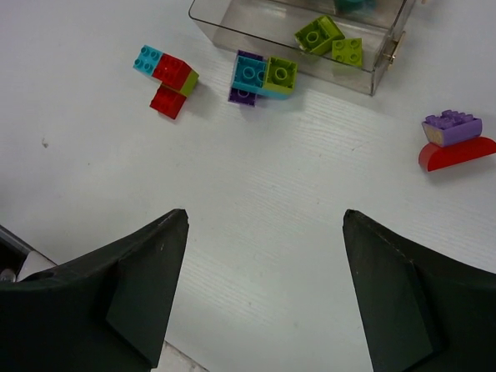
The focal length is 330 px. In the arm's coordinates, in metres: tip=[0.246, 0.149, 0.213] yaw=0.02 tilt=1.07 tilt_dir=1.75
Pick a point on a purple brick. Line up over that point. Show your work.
Purple brick: pixel (453, 128)
Spot straight below the gripper: (324, 226)
Error right in the image: about 0.121 m
Error up in the image: about 0.081 m
Image right, in the arm's axes = (cos(yaw), sin(yaw)) = (cos(0.02), sin(0.02)) = (1.000, 0.020)
Image up, in the arm's axes = (-sin(yaw), cos(yaw)) = (-0.020, 1.000)
Move = error right * image right + error up * image up = 0.121 * (1.000, 0.020) + 0.081 * (-0.020, 1.000) = (0.119, 0.083) m
New position = tip + move = (0.246, 0.149) + (0.119, 0.083) = (0.365, 0.232) m
Length of the move = sqrt(0.119^2 + 0.083^2) = 0.145 m
Lined up before moving (within 0.02 m)? 0.145 >= 0.02, so no
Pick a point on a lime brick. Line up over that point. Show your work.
Lime brick: pixel (315, 38)
Spot straight below the gripper: (324, 226)
Error right in the image: about 0.000 m
Error up in the image: about 0.213 m
Image right, in the arm's axes = (cos(yaw), sin(yaw)) = (cos(0.02), sin(0.02)) = (1.000, 0.020)
Image up, in the arm's axes = (-sin(yaw), cos(yaw)) = (-0.020, 1.000)
Move = error right * image right + error up * image up = 0.000 * (1.000, 0.020) + 0.213 * (-0.020, 1.000) = (-0.004, 0.213) m
New position = tip + move = (0.246, 0.149) + (-0.004, 0.213) = (0.242, 0.362) m
Length of the move = sqrt((-0.004)^2 + 0.213^2) = 0.213 m
Lined up before moving (within 0.02 m)? 0.213 >= 0.02, so no
